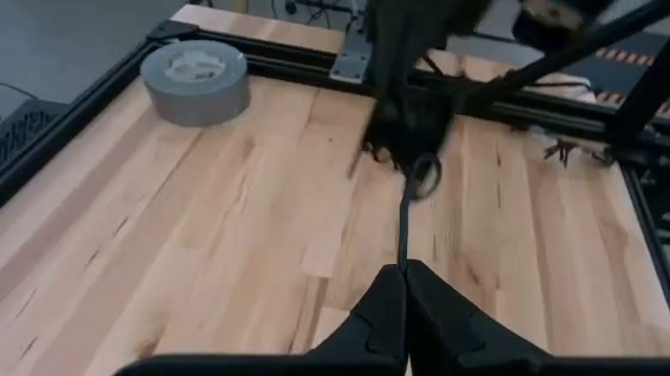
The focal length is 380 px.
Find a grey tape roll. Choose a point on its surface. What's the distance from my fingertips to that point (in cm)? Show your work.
Where the fingertips would meet: at (398, 282), depth ≈ 11.0 cm
Grey tape roll: at (192, 71), depth ≈ 51.2 cm
Forward = object depth - fingertip depth = 51.2 - 11.0 = 40.2 cm
Right of the fingertips ≈ -24.0 cm
Down from the fingertips ≈ -21.4 cm
Straight-line distance = sqrt(forward^2 + right^2 + down^2) = sqrt(40.2^2 + (-24.0)^2 + (-21.4)^2) = 51.5 cm
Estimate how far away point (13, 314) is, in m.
0.34
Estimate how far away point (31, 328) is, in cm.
33.1
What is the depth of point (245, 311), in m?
0.36
